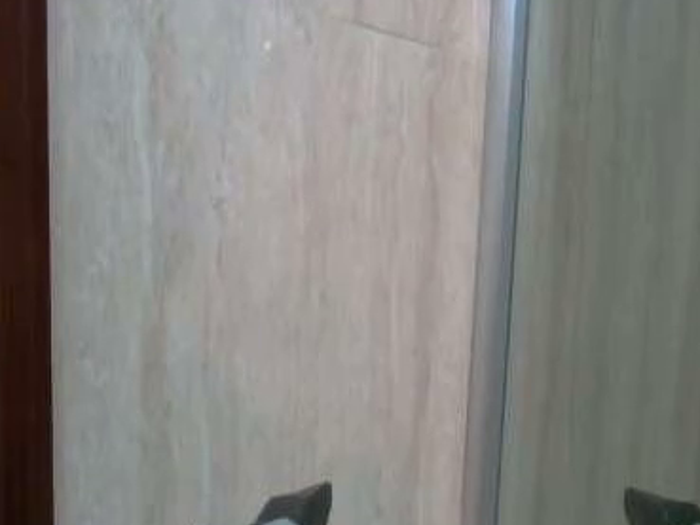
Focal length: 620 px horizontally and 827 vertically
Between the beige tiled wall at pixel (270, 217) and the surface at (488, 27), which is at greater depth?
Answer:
In terms of distance to the camera, between the beige tiled wall at pixel (270, 217) and the surface at (488, 27) the larger belongs to the surface at (488, 27).
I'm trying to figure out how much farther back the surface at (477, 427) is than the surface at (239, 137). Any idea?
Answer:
The depth of the surface at (477, 427) minus the depth of the surface at (239, 137) comes out to 158 millimetres.
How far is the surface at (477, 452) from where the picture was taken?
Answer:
From the lens, the surface at (477, 452) is about 818 millimetres away.
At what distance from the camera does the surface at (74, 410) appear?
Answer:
The distance between the lens and the surface at (74, 410) is 606 millimetres.
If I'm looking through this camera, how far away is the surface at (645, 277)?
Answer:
The picture puts the surface at (645, 277) at a depth of 638 millimetres.
